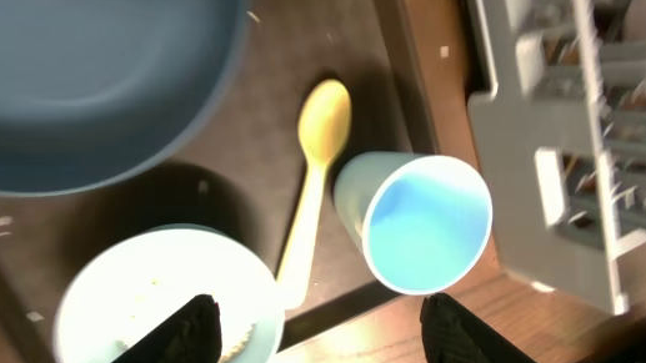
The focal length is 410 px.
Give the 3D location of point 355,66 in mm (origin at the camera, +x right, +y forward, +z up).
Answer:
(22, 270, 77)

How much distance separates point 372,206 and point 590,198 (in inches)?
5.82

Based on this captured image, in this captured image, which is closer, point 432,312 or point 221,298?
point 432,312

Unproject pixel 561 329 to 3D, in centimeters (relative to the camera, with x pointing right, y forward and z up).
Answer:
(22.2, 38.1, -13.8)

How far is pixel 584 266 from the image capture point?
0.855ft

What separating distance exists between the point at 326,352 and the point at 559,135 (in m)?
0.223

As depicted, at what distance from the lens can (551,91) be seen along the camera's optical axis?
23.6 cm

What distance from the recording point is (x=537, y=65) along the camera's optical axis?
0.792 feet

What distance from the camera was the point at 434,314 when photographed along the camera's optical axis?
8.7cm

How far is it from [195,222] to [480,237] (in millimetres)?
174

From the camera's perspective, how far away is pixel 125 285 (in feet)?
0.805

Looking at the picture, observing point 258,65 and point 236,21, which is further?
point 258,65

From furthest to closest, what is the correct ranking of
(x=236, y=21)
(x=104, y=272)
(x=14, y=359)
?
1. (x=14, y=359)
2. (x=104, y=272)
3. (x=236, y=21)

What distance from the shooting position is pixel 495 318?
1.170 ft

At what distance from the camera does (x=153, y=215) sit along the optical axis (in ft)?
0.835

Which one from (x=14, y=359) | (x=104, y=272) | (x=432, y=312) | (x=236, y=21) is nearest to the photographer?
(x=432, y=312)

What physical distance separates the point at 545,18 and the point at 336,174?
0.509 feet

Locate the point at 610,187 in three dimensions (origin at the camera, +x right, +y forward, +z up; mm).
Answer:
(160, 226, -3)

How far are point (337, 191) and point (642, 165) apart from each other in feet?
0.891

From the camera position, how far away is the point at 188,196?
0.847 feet

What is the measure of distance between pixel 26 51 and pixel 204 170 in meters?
0.115

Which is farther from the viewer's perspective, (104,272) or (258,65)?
(258,65)

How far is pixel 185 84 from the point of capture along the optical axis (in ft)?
0.730
